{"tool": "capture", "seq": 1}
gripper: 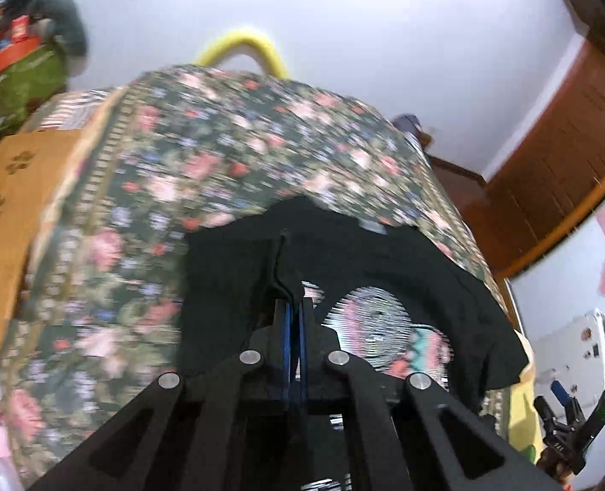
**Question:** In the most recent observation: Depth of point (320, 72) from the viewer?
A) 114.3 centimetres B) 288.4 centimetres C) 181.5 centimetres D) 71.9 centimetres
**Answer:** A) 114.3 centimetres

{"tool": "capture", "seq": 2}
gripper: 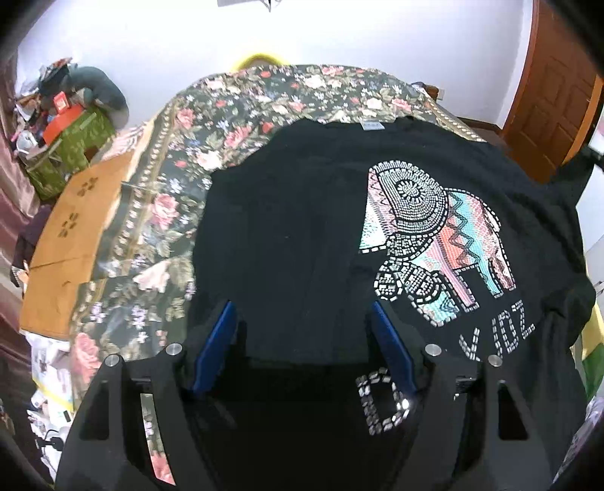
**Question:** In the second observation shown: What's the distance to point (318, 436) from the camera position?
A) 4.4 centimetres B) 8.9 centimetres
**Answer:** B) 8.9 centimetres

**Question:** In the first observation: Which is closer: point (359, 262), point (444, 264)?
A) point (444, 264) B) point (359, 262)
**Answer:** B) point (359, 262)

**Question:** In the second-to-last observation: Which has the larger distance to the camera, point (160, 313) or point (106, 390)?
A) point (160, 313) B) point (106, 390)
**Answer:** A) point (160, 313)

